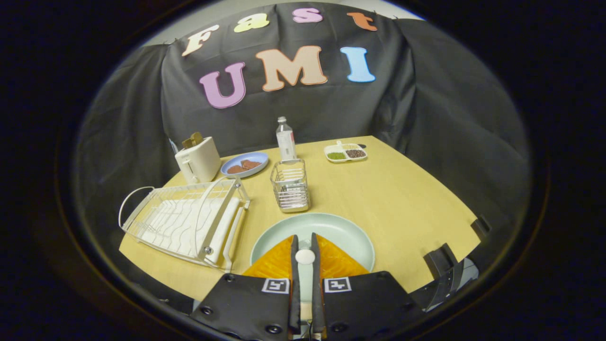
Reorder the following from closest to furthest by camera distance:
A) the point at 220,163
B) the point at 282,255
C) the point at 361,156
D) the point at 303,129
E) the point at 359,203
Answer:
the point at 282,255
the point at 359,203
the point at 361,156
the point at 220,163
the point at 303,129

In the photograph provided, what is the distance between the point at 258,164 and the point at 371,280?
59.0 centimetres

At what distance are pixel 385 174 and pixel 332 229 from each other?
0.966 ft

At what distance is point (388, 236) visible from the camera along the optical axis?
269mm

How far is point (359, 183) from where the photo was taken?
1.463ft

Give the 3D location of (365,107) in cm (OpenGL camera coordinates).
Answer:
(33.4, 44.4, -74.6)

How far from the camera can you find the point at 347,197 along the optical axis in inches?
15.88

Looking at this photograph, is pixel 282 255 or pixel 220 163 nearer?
pixel 282 255

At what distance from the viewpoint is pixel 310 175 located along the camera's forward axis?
518 millimetres

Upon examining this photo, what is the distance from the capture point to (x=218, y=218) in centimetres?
24.6

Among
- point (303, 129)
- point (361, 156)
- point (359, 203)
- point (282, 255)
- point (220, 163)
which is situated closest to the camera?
point (282, 255)

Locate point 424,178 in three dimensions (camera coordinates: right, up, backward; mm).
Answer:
(394, -8, -404)

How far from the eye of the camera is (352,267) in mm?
84

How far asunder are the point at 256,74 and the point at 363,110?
25.01 inches

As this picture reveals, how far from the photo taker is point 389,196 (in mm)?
375

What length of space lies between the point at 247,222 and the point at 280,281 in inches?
13.00

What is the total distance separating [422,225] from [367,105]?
0.76 m

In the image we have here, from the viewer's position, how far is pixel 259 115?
2.493 feet

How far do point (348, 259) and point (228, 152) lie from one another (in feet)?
3.12

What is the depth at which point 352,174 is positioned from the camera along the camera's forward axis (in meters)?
0.49

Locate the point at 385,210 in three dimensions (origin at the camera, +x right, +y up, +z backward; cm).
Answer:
(19.5, -9.6, -33.4)

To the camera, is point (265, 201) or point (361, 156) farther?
point (361, 156)
